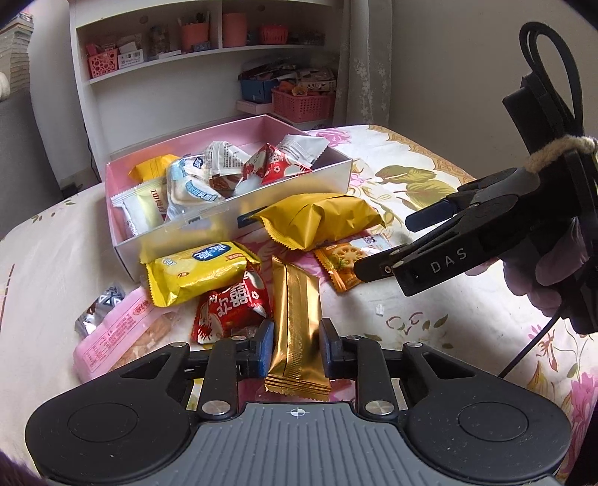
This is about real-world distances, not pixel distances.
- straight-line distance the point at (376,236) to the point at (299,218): 9.6 cm
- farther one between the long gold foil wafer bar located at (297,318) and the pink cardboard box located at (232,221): the pink cardboard box
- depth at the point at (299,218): 21.3 cm
